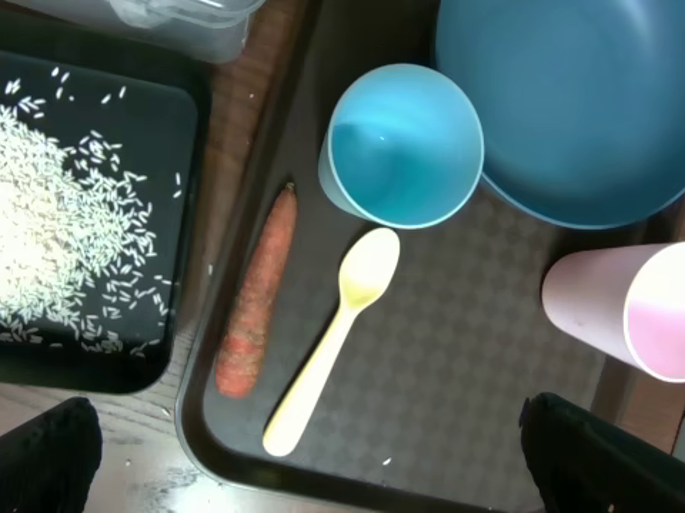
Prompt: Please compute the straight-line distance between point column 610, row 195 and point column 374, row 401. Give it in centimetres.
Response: 20 cm.

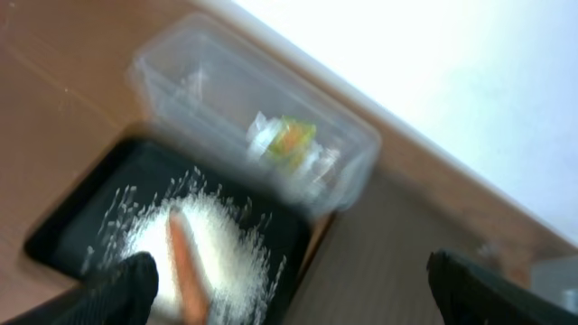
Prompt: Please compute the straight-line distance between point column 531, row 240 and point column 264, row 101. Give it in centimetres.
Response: 58 cm.

